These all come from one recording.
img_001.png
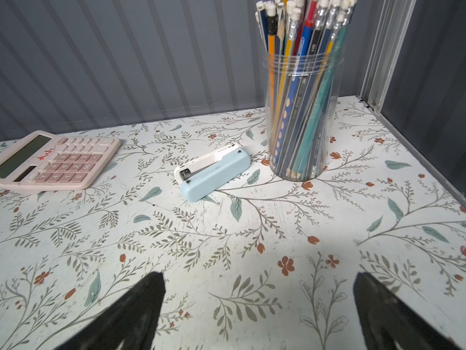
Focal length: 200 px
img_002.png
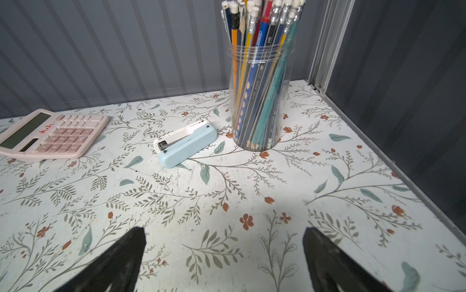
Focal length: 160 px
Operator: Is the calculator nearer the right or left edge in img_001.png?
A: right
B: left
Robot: B
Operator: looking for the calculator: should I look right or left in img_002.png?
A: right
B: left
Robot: B
